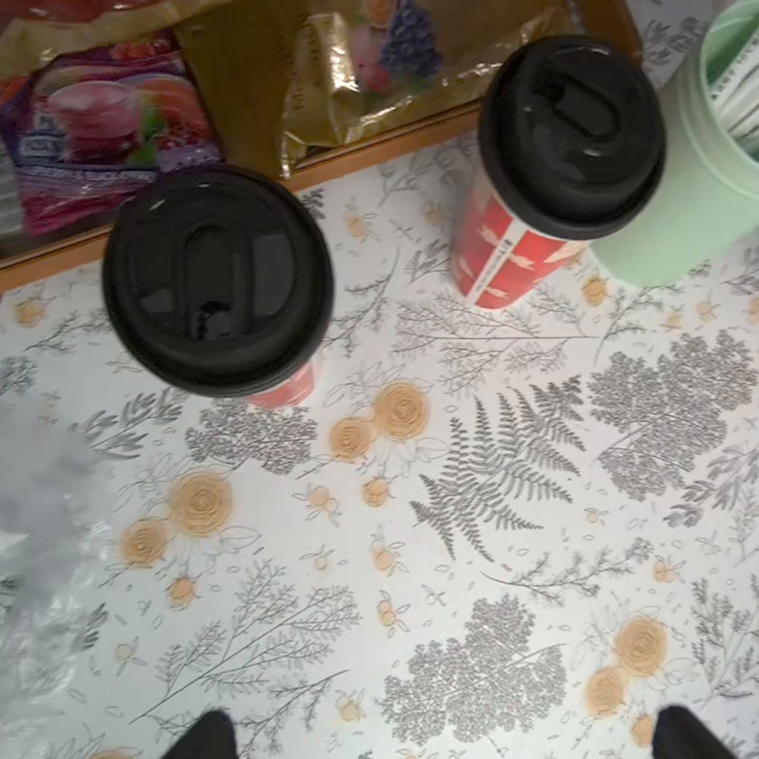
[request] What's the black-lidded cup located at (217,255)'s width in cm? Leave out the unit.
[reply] 9
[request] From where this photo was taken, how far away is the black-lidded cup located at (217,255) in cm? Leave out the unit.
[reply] 21
